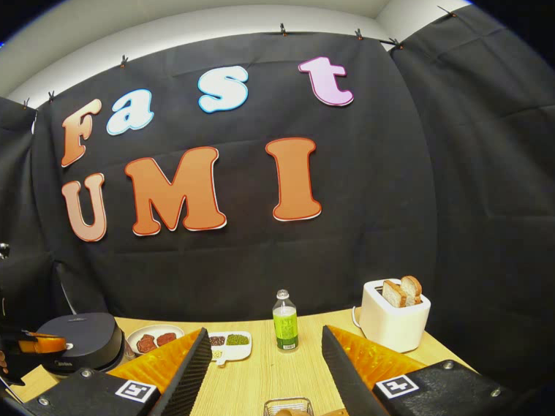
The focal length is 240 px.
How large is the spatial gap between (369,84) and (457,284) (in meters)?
0.93

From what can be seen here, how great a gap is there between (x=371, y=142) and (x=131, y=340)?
1111 millimetres

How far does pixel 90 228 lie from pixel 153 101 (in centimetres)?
64.3

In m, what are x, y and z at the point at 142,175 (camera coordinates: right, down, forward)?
(-0.470, -0.139, 0.721)

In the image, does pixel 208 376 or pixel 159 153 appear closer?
pixel 208 376

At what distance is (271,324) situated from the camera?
27.05 inches

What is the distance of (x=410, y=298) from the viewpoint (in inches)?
16.77

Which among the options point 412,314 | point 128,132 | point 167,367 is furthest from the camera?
point 128,132

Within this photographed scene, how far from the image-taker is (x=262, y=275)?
0.77 metres

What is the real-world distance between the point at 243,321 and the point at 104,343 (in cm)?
56.3

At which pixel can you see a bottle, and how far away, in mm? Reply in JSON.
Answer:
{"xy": [285, 322], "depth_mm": 503}

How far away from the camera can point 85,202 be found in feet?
2.40

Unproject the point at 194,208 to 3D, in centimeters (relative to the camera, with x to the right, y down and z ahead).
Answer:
(-27.3, -0.3, 74.0)

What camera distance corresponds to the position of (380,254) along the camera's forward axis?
77.4cm

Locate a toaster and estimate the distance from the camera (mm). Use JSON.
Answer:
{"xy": [393, 315], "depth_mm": 396}

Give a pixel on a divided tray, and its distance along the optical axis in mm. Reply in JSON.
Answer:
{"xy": [232, 343], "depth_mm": 546}

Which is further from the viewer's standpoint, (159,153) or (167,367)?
(159,153)

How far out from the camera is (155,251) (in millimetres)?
745

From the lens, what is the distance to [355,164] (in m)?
0.76

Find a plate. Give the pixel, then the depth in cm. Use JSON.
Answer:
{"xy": [155, 333], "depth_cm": 58.7}

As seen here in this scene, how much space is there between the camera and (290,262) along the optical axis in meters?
0.77

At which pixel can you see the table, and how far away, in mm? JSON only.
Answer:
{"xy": [260, 389], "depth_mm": 352}

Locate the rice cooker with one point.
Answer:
(85, 341)
